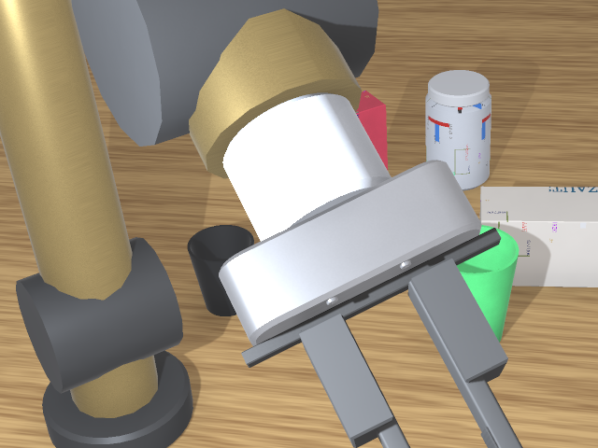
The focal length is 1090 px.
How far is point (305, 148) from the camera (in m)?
0.457
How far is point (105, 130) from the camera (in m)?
1.488
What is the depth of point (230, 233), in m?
1.133
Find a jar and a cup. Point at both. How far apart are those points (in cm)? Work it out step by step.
Jar: at (460, 125), depth ≈ 124.0 cm
Cup: at (216, 249), depth ≈ 114.0 cm
Gap in the image plane ≈ 30.3 cm
Depth gap = 124.0 − 114.0 = 10.0 cm
Distance = √(gap in the image plane² + depth gap²) = √(30.3² + 10.0²) = 31.9 cm
